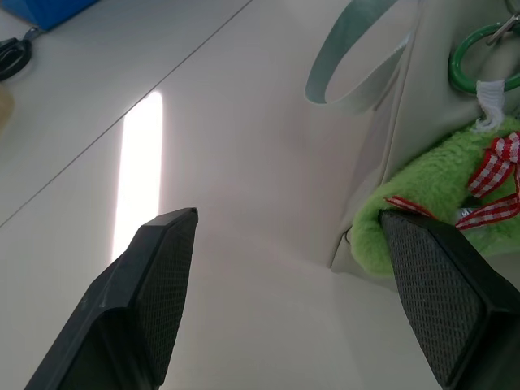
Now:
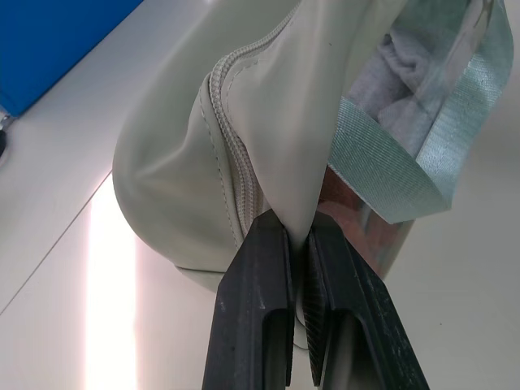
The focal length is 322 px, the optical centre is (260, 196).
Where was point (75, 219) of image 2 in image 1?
[108, 131]
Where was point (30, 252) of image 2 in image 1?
[59, 154]
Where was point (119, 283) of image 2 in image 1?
[153, 189]
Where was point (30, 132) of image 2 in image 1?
[58, 47]
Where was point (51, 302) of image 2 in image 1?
[81, 199]
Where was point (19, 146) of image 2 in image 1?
[46, 58]
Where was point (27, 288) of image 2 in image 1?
[55, 185]
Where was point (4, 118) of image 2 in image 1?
[31, 29]
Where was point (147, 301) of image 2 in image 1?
hidden
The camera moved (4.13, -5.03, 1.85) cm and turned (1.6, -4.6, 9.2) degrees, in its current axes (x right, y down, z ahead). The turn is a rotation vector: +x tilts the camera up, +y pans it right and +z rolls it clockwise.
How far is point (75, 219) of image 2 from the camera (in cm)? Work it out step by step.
Match in image 1: (108, 131)
Lens distortion: small
Without the rotation = (108, 131) rotated by (-1.6, 4.6, -9.2) degrees = (132, 164)
Shift in x = 132 - 75 = 57 px
Pixels from centre = 132 - 260 = -128 px
Depth = (focal length * move right - pixels from centre * move ahead) / shift = (322 * 4.13 - (-128) * 1.85) / 57 = (1329.86 - (-236.8)) / 57 = 1566.66 / 57 = 27.5 cm
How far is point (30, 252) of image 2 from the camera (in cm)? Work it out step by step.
Match in image 1: (59, 154)
Lens distortion: small
Without the rotation = (59, 154) rotated by (-1.6, 4.6, -9.2) degrees = (90, 194)
Shift in x = 90 - 30 = 60 px
Pixels from centre = 90 - 260 = -170 px
Depth = (focal length * move right - pixels from centre * move ahead) / shift = (322 * 4.13 - (-170) * 1.85) / 60 = (1329.86 - (-314.5)) / 60 = 1644.36 / 60 = 27.4 cm
